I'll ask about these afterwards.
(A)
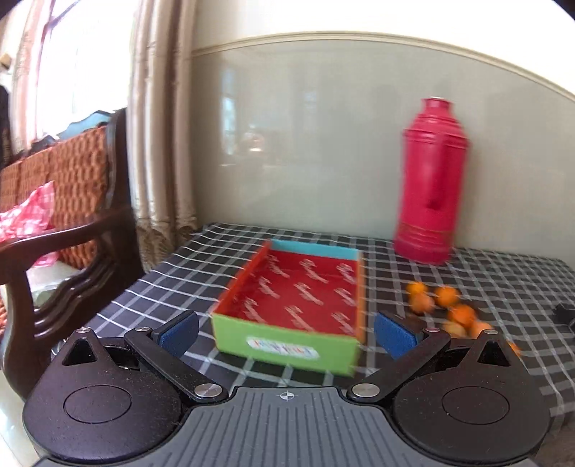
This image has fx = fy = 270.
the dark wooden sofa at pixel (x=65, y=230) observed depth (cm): 48.5
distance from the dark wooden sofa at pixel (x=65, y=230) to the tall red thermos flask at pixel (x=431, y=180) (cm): 82.0
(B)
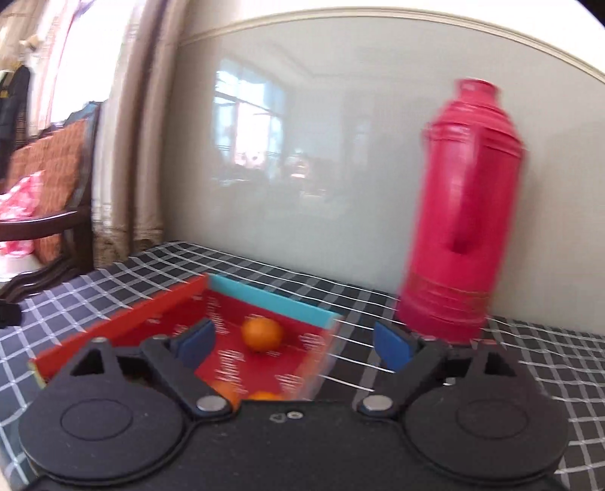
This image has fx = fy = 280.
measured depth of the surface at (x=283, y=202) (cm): 54.2
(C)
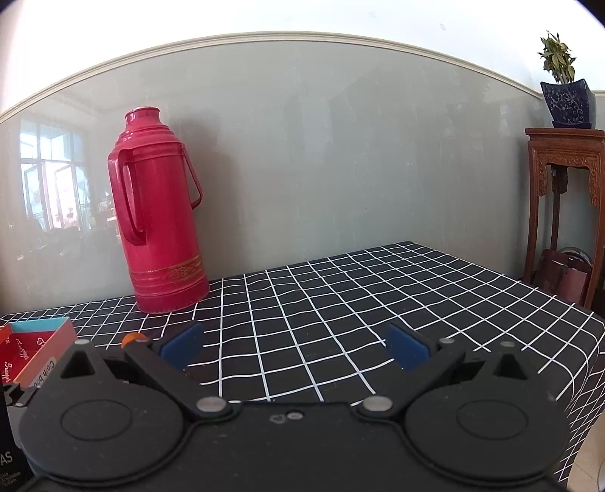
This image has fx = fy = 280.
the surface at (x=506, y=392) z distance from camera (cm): 5.0
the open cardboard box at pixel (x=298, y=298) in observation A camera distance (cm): 41.5
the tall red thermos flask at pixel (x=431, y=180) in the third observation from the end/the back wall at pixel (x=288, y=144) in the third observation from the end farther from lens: back wall
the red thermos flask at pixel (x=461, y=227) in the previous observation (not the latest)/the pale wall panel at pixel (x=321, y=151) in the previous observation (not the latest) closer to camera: red thermos flask
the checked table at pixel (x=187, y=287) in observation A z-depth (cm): 43.4
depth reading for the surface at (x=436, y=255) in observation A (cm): 52.2
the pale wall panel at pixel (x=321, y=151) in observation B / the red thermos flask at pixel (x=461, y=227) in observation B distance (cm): 29.9
